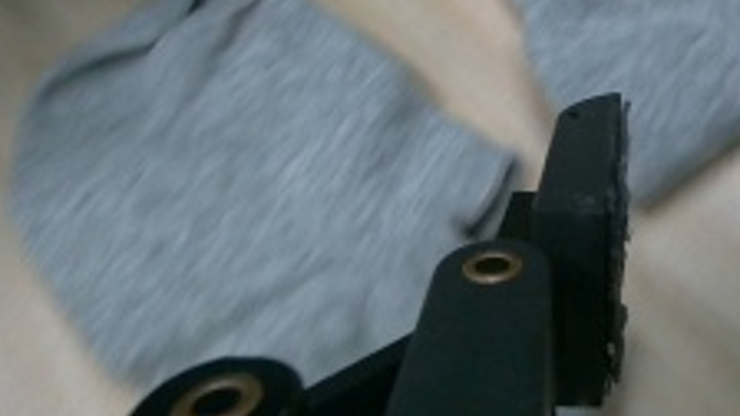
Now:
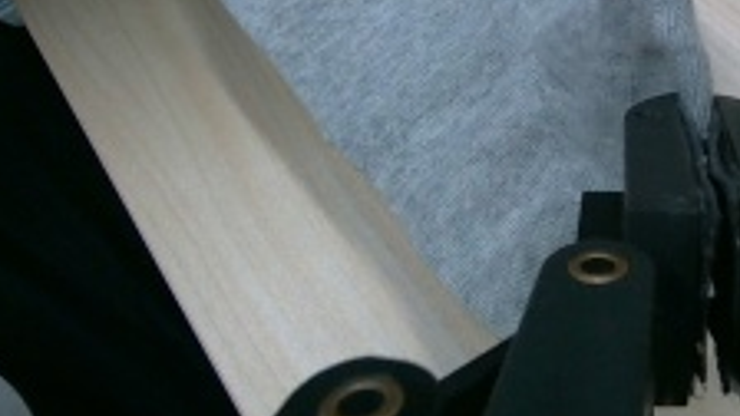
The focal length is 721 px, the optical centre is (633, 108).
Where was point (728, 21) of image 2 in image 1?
hidden
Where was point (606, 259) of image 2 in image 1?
on the gripper
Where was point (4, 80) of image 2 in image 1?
out of view
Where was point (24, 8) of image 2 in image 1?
out of view
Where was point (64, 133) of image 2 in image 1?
out of view
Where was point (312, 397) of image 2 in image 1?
on the gripper
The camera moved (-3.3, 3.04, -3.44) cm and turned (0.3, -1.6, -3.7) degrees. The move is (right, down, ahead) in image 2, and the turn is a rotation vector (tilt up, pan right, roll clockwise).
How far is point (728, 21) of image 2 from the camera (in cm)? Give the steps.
Match in image 1: hidden, so can't triangulate
Estimated depth: about 18.9 cm
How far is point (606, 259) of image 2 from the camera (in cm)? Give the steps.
Match in image 1: it moves with the camera, so can't triangulate
Estimated depth: about 6.8 cm
